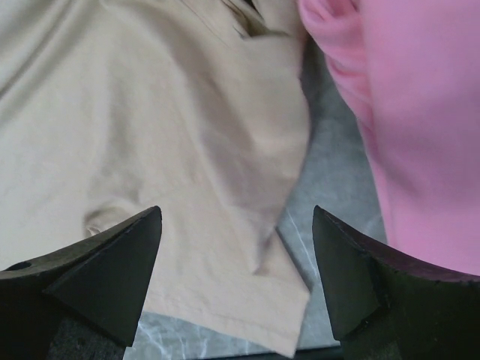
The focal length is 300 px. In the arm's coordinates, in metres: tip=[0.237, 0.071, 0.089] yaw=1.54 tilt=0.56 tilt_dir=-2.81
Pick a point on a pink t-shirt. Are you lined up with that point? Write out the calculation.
Pink t-shirt: pixel (403, 56)
Spot straight below the gripper: (263, 166)
Offset right in the picture: about 0.073 m
Offset up in the picture: about 0.074 m
Picture right, in the arm's axes = (cos(yaw), sin(yaw)) = (cos(1.54), sin(1.54)) = (0.031, 1.000)
Picture up, in the arm's axes = (-sin(yaw), cos(yaw)) = (-1.000, 0.031)
Move = offset right * picture right + offset up * picture up = 0.073 * (0.031, 1.000) + 0.074 * (-1.000, 0.031) = (-0.072, 0.075) m
Target = tip + move = (0.237, 0.071) + (-0.072, 0.075) = (0.165, 0.146) m
Length of the move = sqrt((-0.072)^2 + 0.075^2) = 0.104 m
Lined up (within 0.02 m)? 0.104 >= 0.02, so no
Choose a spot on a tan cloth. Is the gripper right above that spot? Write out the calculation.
Tan cloth: pixel (139, 104)
Spot straight below the gripper: (263, 166)
Offset right in the picture: about -0.097 m
Offset up in the picture: about 0.044 m
Picture right, in the arm's axes = (cos(yaw), sin(yaw)) = (cos(1.54), sin(1.54)) = (0.031, 1.000)
Picture up, in the arm's axes = (-sin(yaw), cos(yaw)) = (-1.000, 0.031)
Move = offset right * picture right + offset up * picture up = -0.097 * (0.031, 1.000) + 0.044 * (-1.000, 0.031) = (-0.047, -0.096) m
Target = tip + move = (0.237, 0.071) + (-0.047, -0.096) = (0.190, -0.025) m
Length of the move = sqrt((-0.047)^2 + (-0.096)^2) = 0.107 m
Lined up (within 0.02 m)? 0.107 >= 0.02, so no
